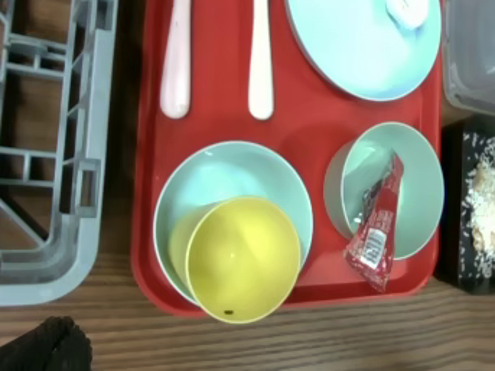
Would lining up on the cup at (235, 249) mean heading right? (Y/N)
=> N.
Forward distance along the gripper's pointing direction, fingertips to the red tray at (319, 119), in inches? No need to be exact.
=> Close to 13 inches.
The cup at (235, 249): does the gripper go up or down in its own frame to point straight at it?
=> Go down.
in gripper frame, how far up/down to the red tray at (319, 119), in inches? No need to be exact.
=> The gripper should go 3 inches down.
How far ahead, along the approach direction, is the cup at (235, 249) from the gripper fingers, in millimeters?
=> About 177 millimeters along the axis.
